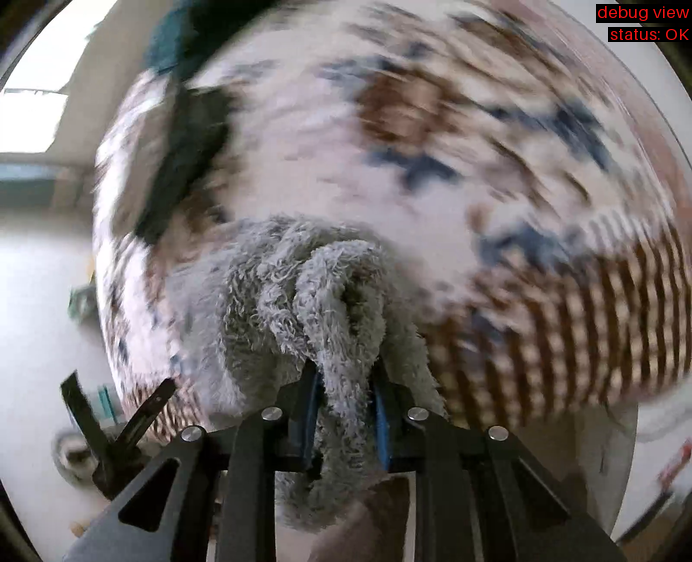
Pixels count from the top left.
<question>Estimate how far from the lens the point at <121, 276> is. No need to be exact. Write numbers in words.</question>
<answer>sixty-two centimetres</answer>
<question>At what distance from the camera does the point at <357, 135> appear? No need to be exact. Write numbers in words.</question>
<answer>twenty-nine centimetres</answer>
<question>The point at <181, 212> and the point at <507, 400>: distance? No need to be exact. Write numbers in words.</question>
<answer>sixty-one centimetres</answer>
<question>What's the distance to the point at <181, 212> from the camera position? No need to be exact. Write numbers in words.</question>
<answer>forty-five centimetres</answer>
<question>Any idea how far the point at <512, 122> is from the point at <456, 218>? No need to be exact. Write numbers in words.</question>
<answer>fourteen centimetres</answer>
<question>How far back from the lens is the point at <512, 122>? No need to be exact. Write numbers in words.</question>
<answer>twenty centimetres</answer>
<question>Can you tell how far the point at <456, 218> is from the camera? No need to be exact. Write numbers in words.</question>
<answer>twenty-four centimetres</answer>
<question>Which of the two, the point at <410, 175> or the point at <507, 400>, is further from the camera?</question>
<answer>the point at <410, 175></answer>
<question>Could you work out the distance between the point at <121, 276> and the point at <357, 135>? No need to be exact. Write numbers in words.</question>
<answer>eighty-one centimetres</answer>
